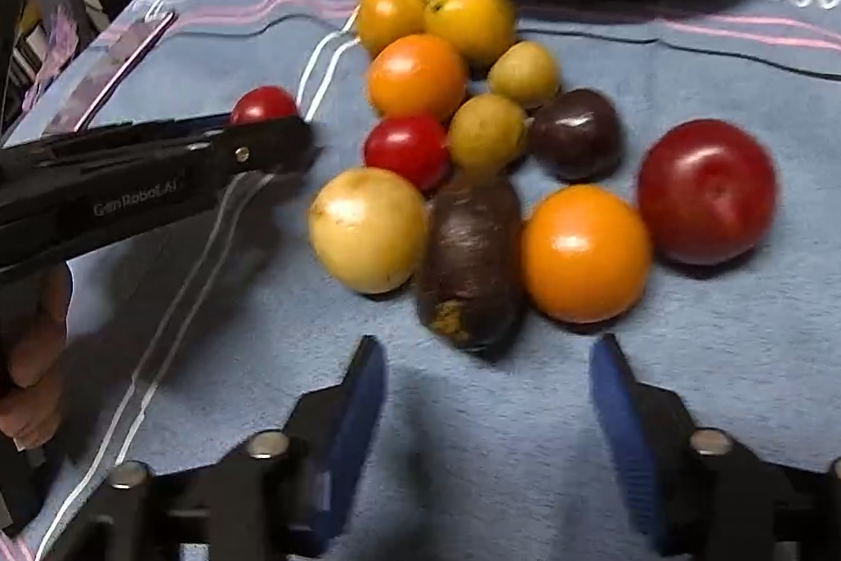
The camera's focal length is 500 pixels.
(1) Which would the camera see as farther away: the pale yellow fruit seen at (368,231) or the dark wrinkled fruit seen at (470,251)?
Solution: The pale yellow fruit
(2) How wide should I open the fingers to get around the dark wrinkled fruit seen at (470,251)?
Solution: ~2.4 centimeters
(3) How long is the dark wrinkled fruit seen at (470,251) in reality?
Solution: ~4.5 centimeters
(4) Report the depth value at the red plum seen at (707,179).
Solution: ~11.7 centimeters
